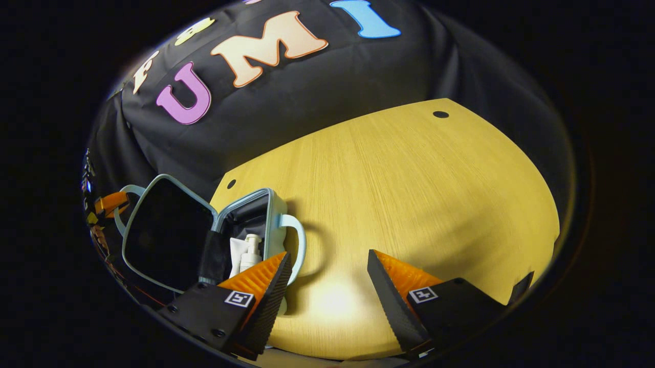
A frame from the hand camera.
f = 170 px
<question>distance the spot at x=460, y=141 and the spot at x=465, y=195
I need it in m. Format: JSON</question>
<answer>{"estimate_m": 0.192}</answer>
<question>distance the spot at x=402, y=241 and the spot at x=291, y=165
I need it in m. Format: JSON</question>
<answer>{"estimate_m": 0.425}</answer>
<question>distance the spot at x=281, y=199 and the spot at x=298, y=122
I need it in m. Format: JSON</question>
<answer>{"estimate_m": 0.396}</answer>
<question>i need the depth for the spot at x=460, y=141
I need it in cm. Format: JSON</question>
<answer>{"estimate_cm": 30.9}</answer>
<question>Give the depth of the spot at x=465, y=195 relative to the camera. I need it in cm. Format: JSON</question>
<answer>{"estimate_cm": 23.0}</answer>
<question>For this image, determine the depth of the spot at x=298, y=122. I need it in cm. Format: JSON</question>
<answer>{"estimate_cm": 59.6}</answer>
